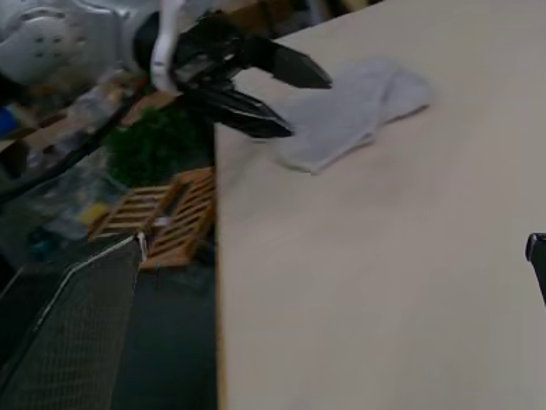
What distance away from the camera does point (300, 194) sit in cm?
44.1

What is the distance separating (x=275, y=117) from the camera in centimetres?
40.4

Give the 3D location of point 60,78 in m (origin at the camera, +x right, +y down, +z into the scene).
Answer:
(-0.158, -0.094, 0.414)

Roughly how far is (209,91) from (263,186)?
0.346 feet

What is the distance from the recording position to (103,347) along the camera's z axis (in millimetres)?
86

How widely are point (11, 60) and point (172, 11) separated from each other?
11.8 centimetres

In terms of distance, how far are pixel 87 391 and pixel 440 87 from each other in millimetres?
461

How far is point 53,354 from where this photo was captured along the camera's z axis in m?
0.069

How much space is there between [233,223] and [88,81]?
15.6cm

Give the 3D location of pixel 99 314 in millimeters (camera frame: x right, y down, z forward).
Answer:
(-26, 16, 84)

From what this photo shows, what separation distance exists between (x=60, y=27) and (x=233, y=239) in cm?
19.5

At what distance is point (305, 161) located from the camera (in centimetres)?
47.2

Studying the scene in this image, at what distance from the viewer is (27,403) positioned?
63 millimetres

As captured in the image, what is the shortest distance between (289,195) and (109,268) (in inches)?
14.21

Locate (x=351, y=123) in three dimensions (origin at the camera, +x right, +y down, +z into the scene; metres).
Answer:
(0.072, -0.074, 0.492)

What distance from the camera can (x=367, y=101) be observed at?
0.509 metres

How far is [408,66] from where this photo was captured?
538 millimetres

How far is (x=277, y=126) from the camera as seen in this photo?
40.7 centimetres
